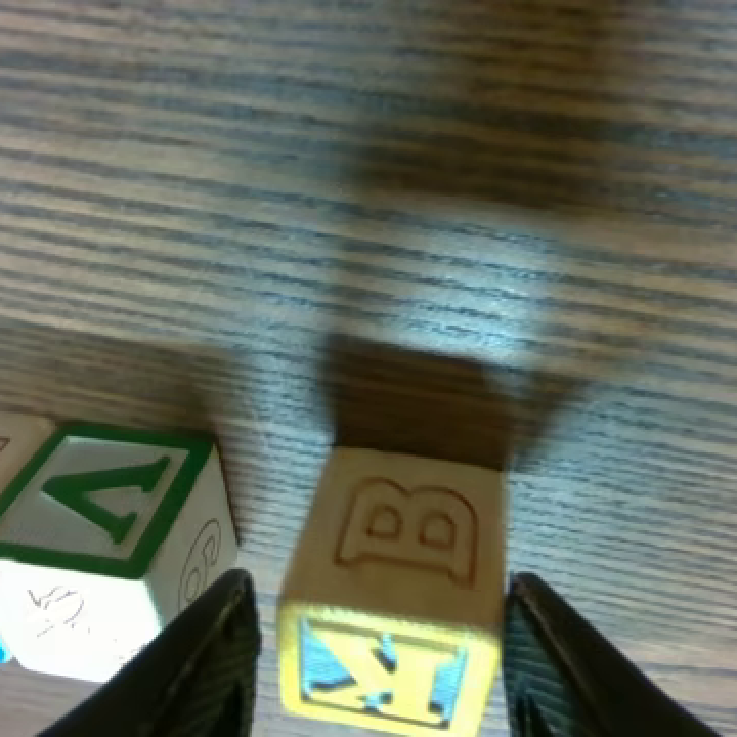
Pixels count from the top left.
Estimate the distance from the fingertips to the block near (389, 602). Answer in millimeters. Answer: 13mm
